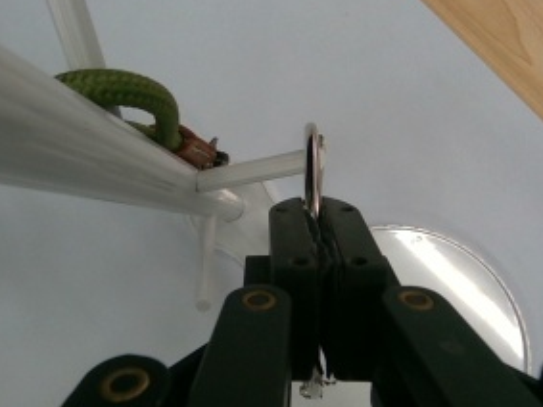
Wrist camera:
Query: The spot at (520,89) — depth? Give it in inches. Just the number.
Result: 12
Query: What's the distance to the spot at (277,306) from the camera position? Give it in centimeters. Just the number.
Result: 7
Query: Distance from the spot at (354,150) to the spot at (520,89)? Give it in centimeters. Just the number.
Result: 14
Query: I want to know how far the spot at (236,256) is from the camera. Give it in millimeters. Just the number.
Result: 276
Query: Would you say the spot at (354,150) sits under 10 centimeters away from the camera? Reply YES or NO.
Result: NO
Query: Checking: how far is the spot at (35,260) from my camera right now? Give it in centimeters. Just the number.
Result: 30
